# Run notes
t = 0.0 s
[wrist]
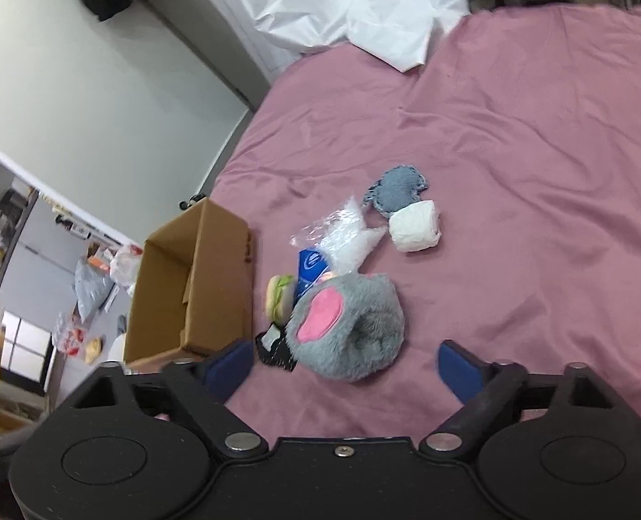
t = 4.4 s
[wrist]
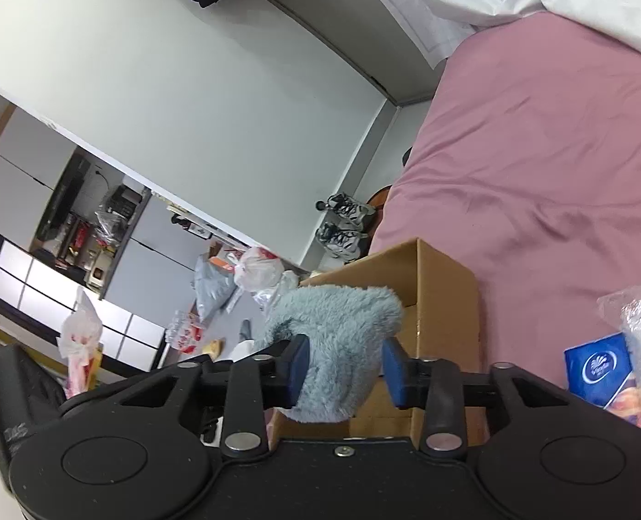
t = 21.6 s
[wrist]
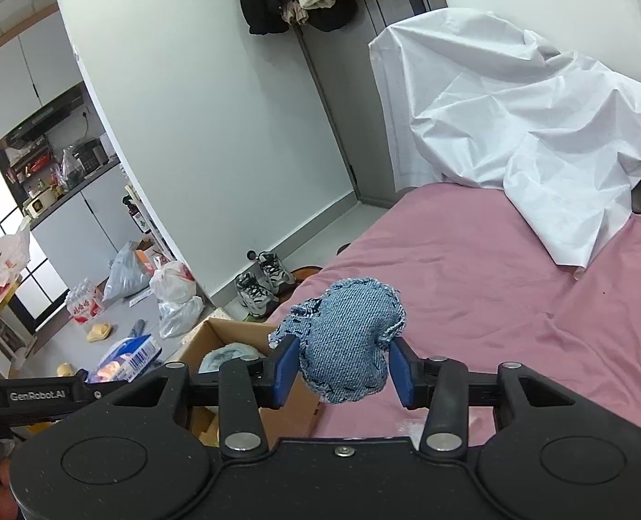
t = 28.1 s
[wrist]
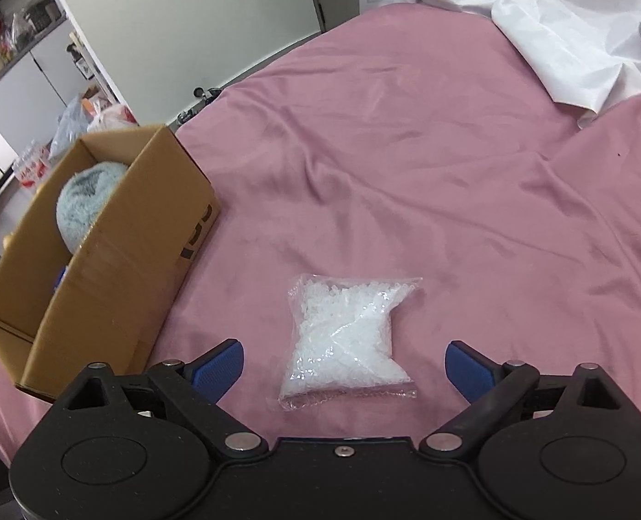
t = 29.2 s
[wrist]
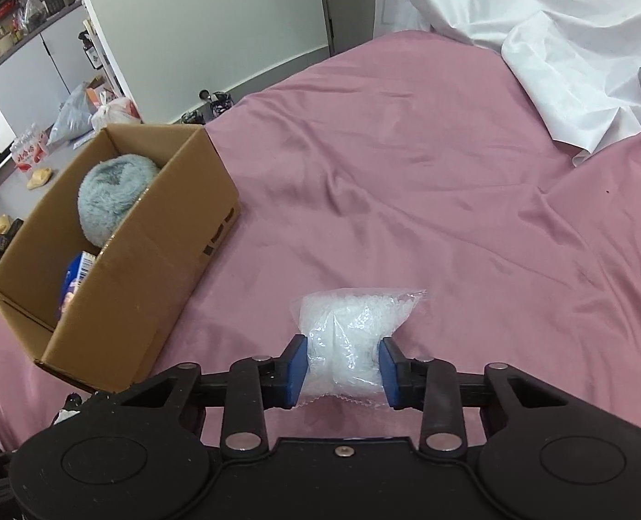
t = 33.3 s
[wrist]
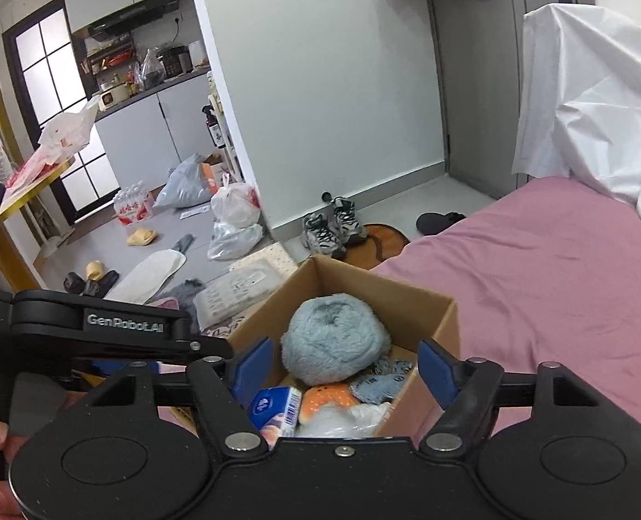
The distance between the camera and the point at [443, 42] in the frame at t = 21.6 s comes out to 61.1 cm.
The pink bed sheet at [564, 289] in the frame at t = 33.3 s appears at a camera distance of 32.5 cm.
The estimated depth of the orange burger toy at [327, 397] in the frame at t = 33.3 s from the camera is 27.9 cm.
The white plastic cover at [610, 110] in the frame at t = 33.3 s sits 43.1 cm from the camera.
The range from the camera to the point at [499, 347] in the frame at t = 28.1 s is 16.0 cm.
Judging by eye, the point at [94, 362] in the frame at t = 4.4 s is 65.1 cm from the camera.
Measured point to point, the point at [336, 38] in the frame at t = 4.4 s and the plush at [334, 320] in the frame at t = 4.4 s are 150.1 cm apart.
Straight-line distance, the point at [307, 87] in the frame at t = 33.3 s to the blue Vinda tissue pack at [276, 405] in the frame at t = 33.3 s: 118.0 cm.
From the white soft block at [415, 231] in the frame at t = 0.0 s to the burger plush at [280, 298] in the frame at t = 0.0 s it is 14.4 cm.
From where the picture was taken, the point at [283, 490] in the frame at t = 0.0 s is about 4.5 cm away.
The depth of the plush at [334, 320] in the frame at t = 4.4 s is 15.6 cm.
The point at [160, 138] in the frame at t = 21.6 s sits 115.7 cm from the camera.
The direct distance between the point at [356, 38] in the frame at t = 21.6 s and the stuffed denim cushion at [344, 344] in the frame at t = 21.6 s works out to 136.3 cm.
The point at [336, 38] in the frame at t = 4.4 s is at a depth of 127.2 cm.
